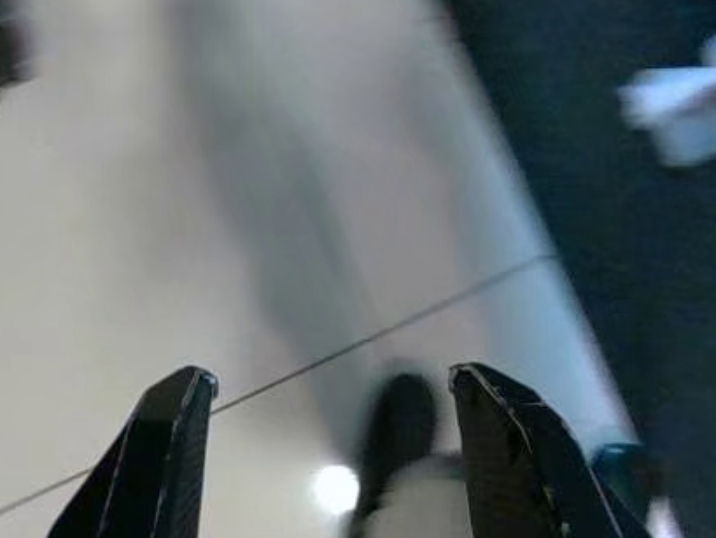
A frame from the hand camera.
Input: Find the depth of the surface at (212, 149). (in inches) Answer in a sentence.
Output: Relative to the camera, the surface at (212, 149) sits at a depth of 27.0 in.
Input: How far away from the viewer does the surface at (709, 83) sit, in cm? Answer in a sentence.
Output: Measured from the camera, the surface at (709, 83) is 67.2 cm away.
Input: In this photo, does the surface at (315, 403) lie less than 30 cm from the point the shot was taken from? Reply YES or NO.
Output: NO
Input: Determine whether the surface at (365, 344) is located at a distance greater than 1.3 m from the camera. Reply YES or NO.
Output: NO
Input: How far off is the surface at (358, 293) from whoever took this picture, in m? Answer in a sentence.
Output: The estimated depth of the surface at (358, 293) from the camera is 0.662 m.
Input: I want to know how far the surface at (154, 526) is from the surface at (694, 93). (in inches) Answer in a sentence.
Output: Between the surface at (154, 526) and the surface at (694, 93), the distance is 27.8 in.
